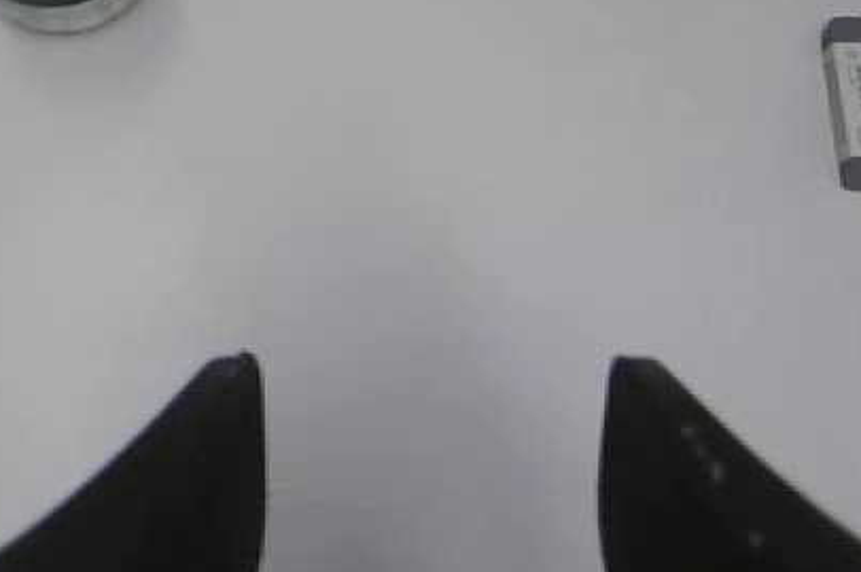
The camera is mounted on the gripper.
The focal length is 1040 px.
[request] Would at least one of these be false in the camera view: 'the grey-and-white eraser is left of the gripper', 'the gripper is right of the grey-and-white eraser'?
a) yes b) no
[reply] a) yes
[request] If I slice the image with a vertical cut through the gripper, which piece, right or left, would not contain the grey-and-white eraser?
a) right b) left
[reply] b) left
